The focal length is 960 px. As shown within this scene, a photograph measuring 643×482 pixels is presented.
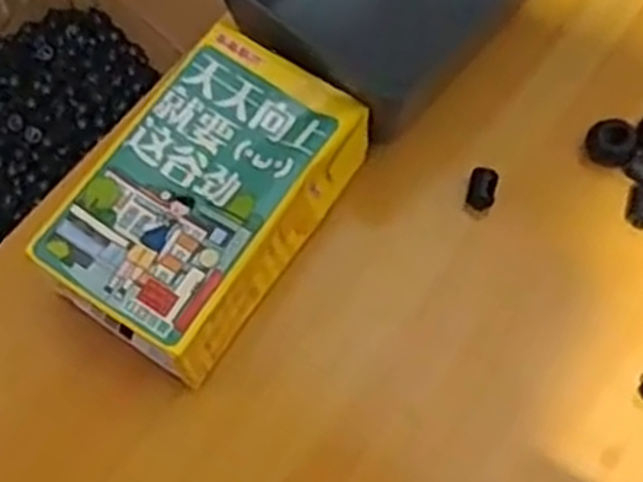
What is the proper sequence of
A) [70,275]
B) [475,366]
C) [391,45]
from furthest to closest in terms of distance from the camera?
[391,45], [475,366], [70,275]

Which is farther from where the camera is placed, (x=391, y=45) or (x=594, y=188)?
(x=391, y=45)

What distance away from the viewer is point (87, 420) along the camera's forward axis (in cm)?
32.2

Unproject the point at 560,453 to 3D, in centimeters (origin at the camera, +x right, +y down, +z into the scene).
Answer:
(7.9, 7.0, 31.9)

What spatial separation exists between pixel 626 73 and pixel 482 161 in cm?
6.9

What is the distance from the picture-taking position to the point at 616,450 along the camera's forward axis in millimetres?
319

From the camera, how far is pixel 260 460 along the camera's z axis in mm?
317

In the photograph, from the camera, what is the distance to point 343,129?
0.317 m

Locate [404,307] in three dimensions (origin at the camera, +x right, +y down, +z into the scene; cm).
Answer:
(2.9, 2.3, 33.8)

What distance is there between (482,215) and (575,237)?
3.4 centimetres

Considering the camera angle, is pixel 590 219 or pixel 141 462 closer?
pixel 141 462

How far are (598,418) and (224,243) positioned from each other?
0.138m

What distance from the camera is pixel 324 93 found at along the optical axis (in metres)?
0.325

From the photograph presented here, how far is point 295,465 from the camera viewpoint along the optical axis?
0.318 m

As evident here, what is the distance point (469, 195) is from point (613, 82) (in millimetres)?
77

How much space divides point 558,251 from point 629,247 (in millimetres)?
25

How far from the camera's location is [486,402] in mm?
326

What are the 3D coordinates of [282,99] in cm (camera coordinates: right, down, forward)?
(-1.3, -4.8, 32.4)

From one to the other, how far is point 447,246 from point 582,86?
0.086m

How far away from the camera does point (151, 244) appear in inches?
11.85

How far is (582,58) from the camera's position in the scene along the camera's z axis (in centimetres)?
37.5

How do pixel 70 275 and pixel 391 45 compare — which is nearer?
pixel 70 275

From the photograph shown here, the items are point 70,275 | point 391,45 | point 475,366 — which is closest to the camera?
point 70,275
